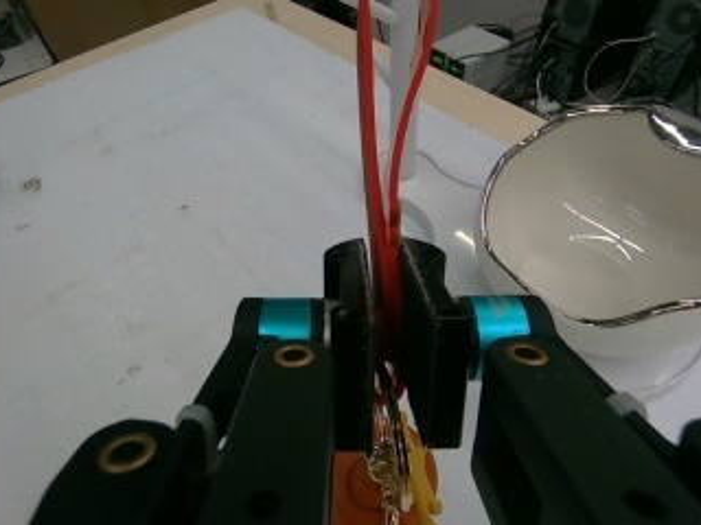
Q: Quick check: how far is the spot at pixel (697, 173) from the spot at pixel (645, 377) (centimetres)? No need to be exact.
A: Best guess: 11 centimetres.
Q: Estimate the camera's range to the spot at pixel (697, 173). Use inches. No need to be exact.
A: Somewhere near 10 inches.
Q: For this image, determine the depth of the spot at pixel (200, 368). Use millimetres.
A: I'd say 291 millimetres.
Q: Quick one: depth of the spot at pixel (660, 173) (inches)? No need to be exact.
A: The depth is 10 inches.
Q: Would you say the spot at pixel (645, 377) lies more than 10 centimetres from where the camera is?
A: yes
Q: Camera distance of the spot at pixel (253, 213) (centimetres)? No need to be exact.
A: Maybe 38 centimetres.
